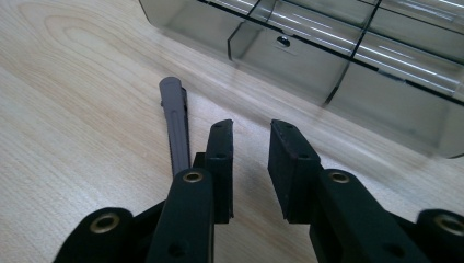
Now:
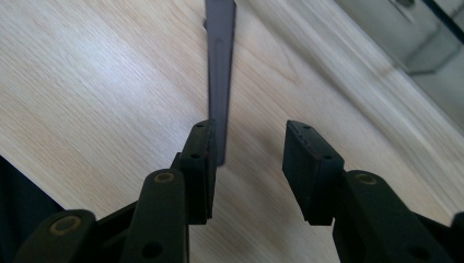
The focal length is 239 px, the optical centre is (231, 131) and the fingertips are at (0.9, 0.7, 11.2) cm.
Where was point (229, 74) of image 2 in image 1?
[187, 137]
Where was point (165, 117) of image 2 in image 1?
[132, 189]
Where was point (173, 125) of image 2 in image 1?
[140, 194]
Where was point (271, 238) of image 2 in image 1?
out of view
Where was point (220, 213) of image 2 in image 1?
out of view
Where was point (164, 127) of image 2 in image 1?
[131, 198]
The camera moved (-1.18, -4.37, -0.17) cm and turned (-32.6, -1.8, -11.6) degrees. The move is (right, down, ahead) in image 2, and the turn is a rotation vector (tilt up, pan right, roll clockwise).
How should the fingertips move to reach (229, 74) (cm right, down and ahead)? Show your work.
Match in image 1: (187, 137)
Lens distortion: small
Without the rotation = (187, 137) rotated by (32.6, 1.8, 11.6) degrees = (203, -23)
Shift in y = -23 − 74 = -97 px
Pixels from centre = -23 − 131 = -154 px
Depth = (focal length × move down − pixels from centre × move ahead) / shift = (239 × (-4.37) − (-154) × (-0.17)) / (-97) = (-1044.43 − 26.18) / (-97) = -1070.61 / (-97) = 11.0 cm
Right of the camera = (x − centre x) × depth / focal length = (229 − 231) × 11.0 / 239 = -0.1 cm
Down from the camera = (y − centre y) × depth / focal length = (74 − 131) × 11.0 / 239 = -2.6 cm
From the fingertips = (right, down, depth) − fingertips = (-0.1, -2.6, 11.0) − (0.9, 0.7, 11.2) = (-1.0, -3.3, -0.2) cm
Between the fingers? no
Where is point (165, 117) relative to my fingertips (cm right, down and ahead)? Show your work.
Match in image 1: (132, 189)
Lens distortion: small
Without the rotation = (132, 189) rotated by (32.6, 1.8, 11.6) degrees = (140, 28)
Shift in y = 28 − 117 = -89 px
Pixels from centre = 28 − 131 = -103 px
Depth = (focal length × move down − pixels from centre × move ahead) / shift = (239 × (-4.37) − (-103) × (-0.17)) / (-89) = (-1044.43 − 17.51) / (-89) = -1061.94 / (-89) = 11.9 cm
Right of the camera = (x − centre x) × depth / focal length = (165 − 231) × 11.9 / 239 = -3.3 cm
Down from the camera = (y − centre y) × depth / focal length = (117 − 131) × 11.9 / 239 = -0.7 cm
From the fingertips = (right, down, depth) − fingertips = (-3.3, -0.7, 11.9) − (0.9, 0.7, 11.2) = (-4.2, -1.4, 0.7) cm
Between the fingers? maybe
